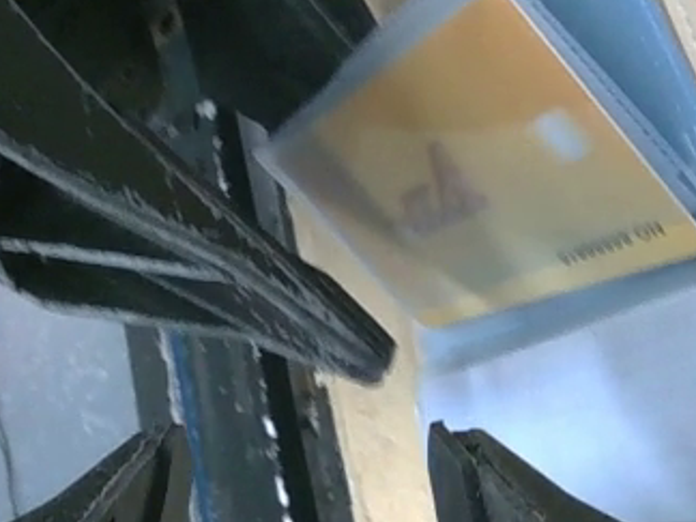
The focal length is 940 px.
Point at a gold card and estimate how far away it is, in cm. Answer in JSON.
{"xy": [493, 155], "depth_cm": 16.8}
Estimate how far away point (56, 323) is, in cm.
49.3
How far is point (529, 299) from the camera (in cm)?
18.3
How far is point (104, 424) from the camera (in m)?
0.431
